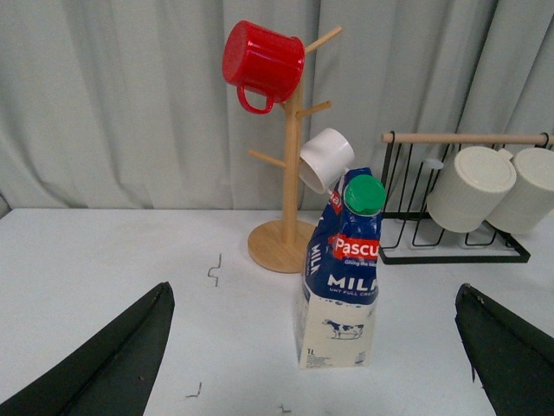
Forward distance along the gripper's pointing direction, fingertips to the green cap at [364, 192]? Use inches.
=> Looks like 6.3 in.
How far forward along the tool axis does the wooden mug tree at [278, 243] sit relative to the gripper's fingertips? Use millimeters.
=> Roughly 356 mm.
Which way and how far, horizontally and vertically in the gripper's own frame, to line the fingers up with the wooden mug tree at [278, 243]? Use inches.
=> You'd move 0.2 in to the left and 9.2 in down.
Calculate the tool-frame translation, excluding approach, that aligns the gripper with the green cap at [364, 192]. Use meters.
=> To center the green cap at [364, 192] on the tool axis, the gripper moves 0.059 m to the right and 0.049 m down.
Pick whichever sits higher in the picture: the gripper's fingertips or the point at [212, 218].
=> The point at [212, 218] is higher in the picture.
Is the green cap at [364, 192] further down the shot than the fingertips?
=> No.
